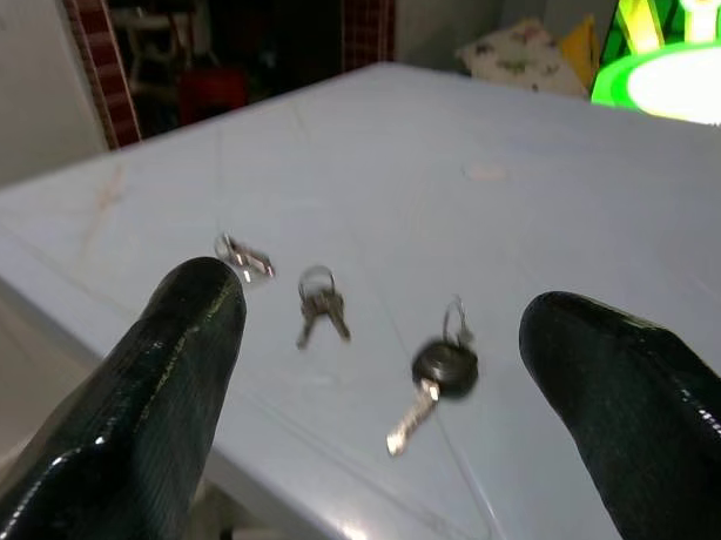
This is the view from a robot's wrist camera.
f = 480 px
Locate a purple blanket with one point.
I can't spot any purple blanket.

Locate the black-headed key and estimate the distance from the camera (centimetres).
(442, 372), 27.1 centimetres

I want to know how far the spot at (207, 311) is from the camera.
8.3 centimetres.

